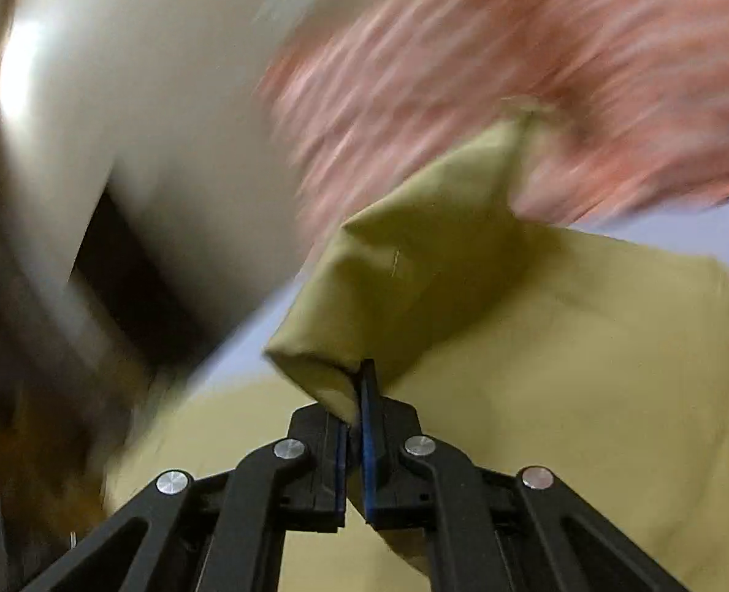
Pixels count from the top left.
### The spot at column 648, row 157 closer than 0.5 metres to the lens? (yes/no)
Yes.

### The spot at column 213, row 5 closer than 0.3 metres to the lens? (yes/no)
No.

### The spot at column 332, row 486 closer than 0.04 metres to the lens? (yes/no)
No.

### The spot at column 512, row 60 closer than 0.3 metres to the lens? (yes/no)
No.

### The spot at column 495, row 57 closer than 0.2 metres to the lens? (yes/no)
No.

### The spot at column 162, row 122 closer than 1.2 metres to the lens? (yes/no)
Yes.

